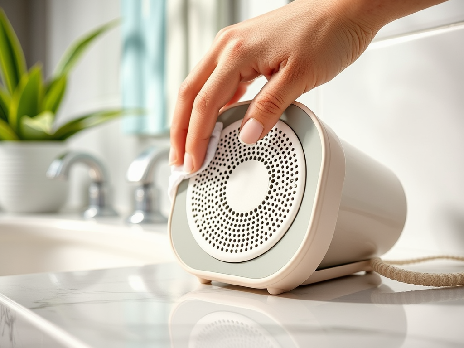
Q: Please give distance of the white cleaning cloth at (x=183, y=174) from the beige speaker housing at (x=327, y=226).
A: approx. 12.0 cm
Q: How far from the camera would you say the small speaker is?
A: approx. 48.4 cm
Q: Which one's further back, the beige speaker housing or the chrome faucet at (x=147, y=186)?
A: the chrome faucet
